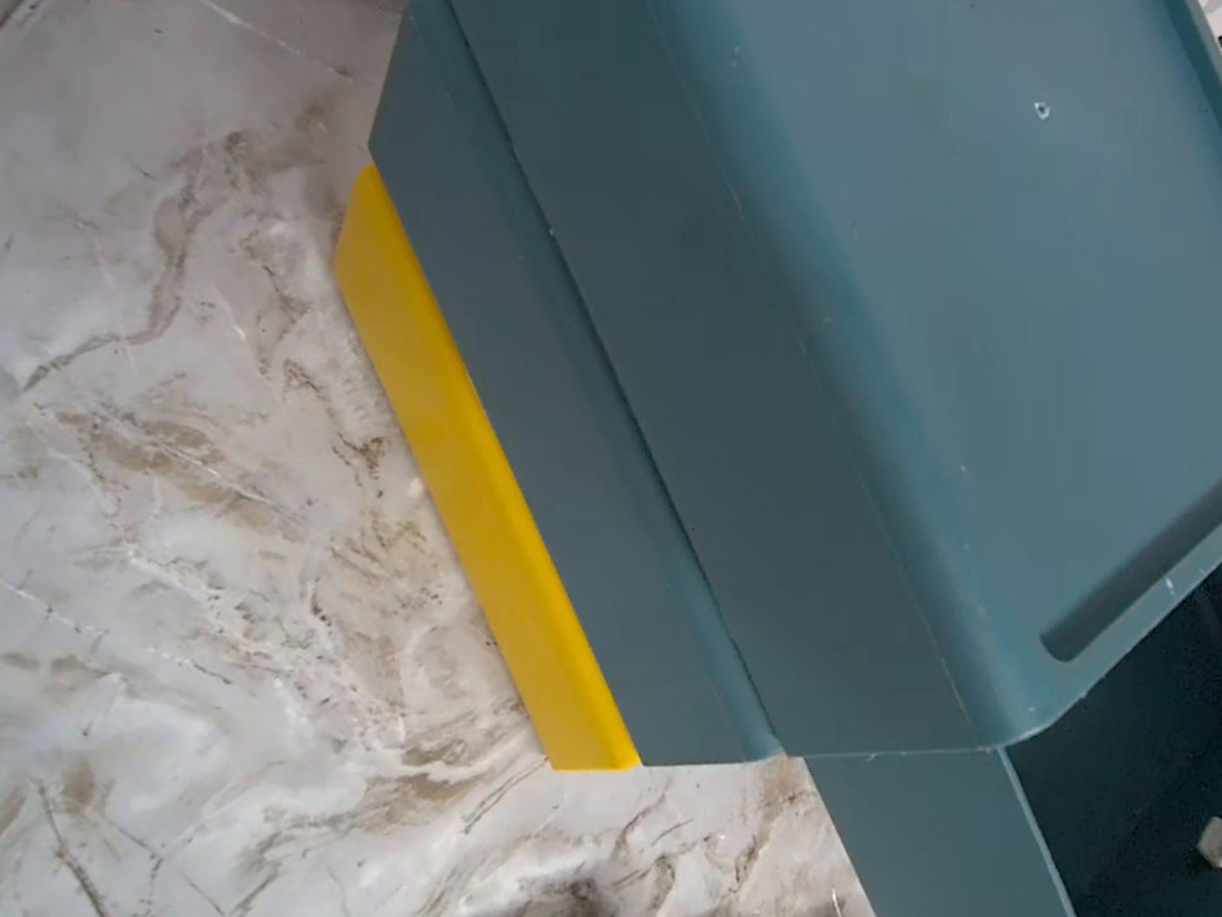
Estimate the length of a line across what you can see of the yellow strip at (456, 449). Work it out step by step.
Real span ≈ 19.5 cm
Edge pixels: (349, 209), (599, 769)
Apparent span = sqrt((599 - 349)^2 + (769 - 209)^2) = 613 px
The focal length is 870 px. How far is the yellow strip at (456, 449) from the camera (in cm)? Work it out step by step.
Distance = focal length * real span / apparent span = 870 * 19.5 / 613 = 27.7 cm
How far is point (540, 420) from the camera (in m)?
0.24
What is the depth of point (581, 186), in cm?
18.9
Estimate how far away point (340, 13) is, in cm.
36.8
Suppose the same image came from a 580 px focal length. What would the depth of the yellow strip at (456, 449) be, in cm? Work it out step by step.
Distance = focal length * real span / apparent span = 580 * 19.5 / 613 = 18.5 cm
